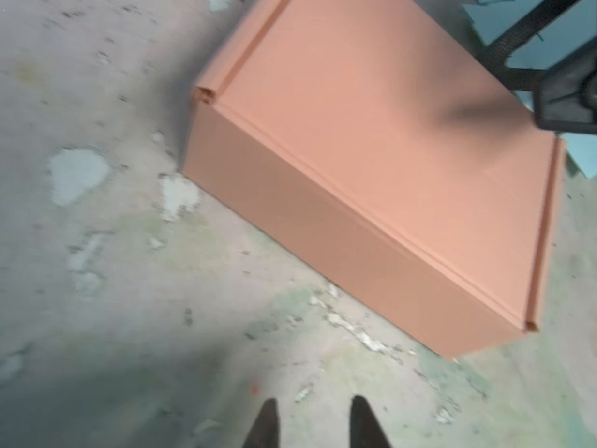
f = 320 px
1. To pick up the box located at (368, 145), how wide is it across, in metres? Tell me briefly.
Best guess: 0.143 m.
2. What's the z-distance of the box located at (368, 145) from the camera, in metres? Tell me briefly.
The box located at (368, 145) sits about 0.115 m away.
